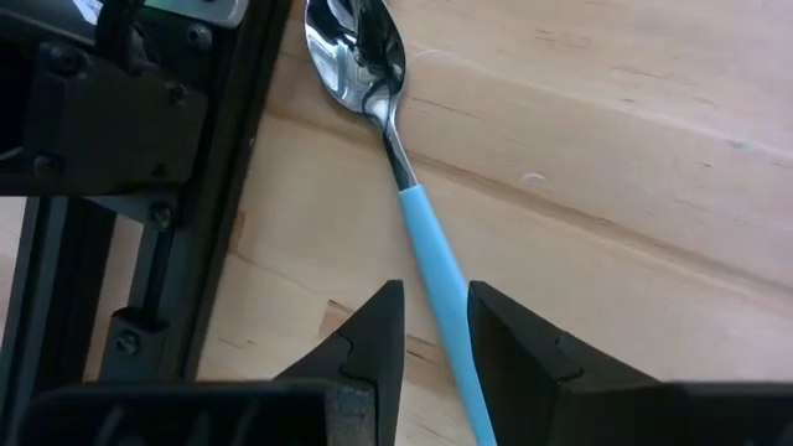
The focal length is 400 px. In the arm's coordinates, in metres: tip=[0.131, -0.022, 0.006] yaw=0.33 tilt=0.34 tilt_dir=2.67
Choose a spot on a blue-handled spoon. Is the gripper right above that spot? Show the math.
Blue-handled spoon: pixel (426, 242)
Going straight down, the gripper lands at: (444, 282)
Offset right in the image ≈ -0.006 m
Offset up in the image ≈ 0.013 m
Image right, in the arm's axes = (cos(yaw), sin(yaw)) = (cos(0.33), sin(0.33)) = (0.946, 0.324)
Image up, in the arm's axes = (-sin(yaw), cos(yaw)) = (-0.324, 0.946)
Move = offset right * image right + offset up * image up = -0.006 * (0.946, 0.324) + 0.013 * (-0.324, 0.946) = (-0.010, 0.010) m
New position = tip + move = (0.131, -0.022) + (-0.010, 0.010) = (0.121, -0.012) m
Length of the move = sqrt((-0.010)^2 + 0.010^2) = 0.014 m
Lined up (within 0.02 m)? 0.014 < 0.02, so yes
